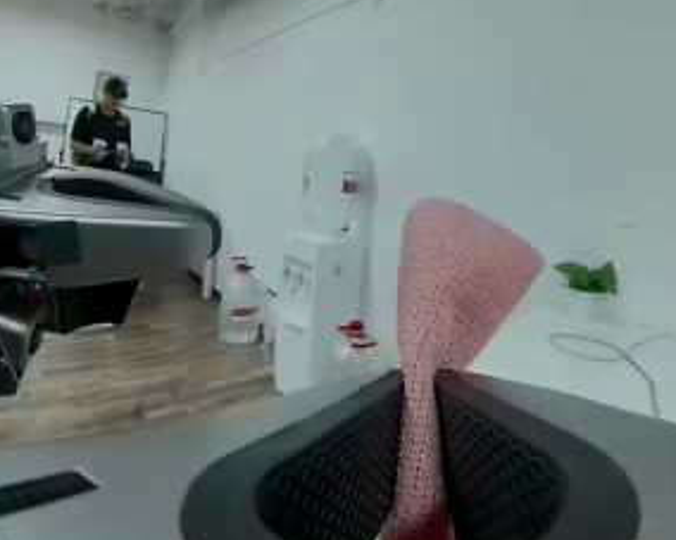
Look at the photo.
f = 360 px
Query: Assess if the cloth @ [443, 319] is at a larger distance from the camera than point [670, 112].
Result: No.
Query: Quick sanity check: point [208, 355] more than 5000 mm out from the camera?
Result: No.
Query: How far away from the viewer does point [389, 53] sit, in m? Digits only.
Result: 1.574
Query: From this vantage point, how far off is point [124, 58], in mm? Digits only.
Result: 4493
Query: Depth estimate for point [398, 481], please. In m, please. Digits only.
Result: 0.099
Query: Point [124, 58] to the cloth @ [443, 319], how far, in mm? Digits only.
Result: 6173
